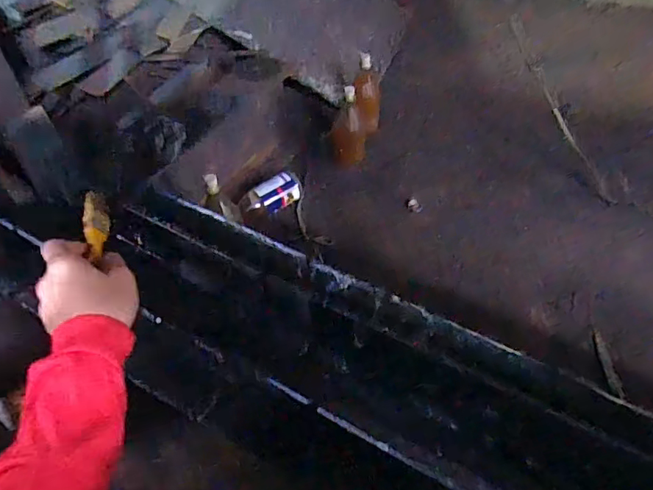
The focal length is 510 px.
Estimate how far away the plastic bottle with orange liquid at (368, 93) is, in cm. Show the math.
Edge pixels: (365, 52), (369, 135)
True span: about 17.9 cm
Span in pixels = sqrt((369 - 365)^2 + (135 - 52)^2) = 83 px
Depth = focal length * true span / span in pixels = 510 * 17.9 / 83 = 110.0 cm
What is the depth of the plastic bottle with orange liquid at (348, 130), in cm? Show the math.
Edge pixels: (344, 86), (362, 160)
True span: about 15.6 cm
Span in pixels = sqrt((362 - 344)^2 + (160 - 86)^2) = 76 px
Depth = focal length * true span / span in pixels = 510 * 15.6 / 76 = 104.7 cm
